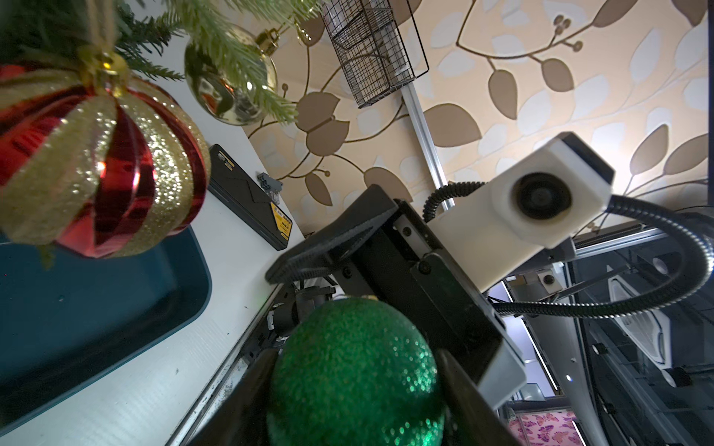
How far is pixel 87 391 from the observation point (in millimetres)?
265

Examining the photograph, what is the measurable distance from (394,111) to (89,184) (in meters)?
0.61

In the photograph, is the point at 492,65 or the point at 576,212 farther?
the point at 492,65

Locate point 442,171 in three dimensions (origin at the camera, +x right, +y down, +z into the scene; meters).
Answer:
(0.219, -0.120, 0.631)

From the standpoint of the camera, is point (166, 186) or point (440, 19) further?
point (440, 19)

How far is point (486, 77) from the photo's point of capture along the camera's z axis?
55.1 centimetres

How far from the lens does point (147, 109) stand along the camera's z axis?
0.09 m

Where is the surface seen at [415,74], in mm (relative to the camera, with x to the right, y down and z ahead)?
(135, -312, 562)

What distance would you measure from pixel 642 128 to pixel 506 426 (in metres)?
0.80

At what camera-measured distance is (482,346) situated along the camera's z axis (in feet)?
0.43

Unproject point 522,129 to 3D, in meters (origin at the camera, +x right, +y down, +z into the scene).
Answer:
(0.388, -0.203, 0.579)

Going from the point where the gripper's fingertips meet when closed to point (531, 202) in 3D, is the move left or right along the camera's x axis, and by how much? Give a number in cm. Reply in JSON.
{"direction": "right", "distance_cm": 8.1}

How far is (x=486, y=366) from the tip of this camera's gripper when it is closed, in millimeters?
65

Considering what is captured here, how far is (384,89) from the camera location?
558 mm

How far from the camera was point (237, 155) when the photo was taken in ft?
1.92

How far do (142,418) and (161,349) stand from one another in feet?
0.23

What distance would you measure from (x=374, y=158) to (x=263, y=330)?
18.30 inches

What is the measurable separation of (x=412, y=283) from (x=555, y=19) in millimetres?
643

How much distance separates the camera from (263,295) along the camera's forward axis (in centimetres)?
52.3

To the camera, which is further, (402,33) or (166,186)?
(402,33)

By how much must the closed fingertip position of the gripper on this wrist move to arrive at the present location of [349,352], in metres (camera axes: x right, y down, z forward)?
(-0.002, -0.015, -0.024)

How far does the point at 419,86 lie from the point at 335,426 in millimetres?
638

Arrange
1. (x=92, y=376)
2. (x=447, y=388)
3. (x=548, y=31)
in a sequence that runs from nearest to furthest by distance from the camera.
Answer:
(x=447, y=388) → (x=92, y=376) → (x=548, y=31)

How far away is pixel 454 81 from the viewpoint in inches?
22.22

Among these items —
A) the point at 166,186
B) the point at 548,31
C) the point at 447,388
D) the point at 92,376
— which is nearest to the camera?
the point at 447,388

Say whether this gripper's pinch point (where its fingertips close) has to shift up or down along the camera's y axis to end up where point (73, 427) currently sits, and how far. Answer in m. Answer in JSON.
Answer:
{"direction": "down", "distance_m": 0.143}

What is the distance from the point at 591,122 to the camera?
0.55 metres
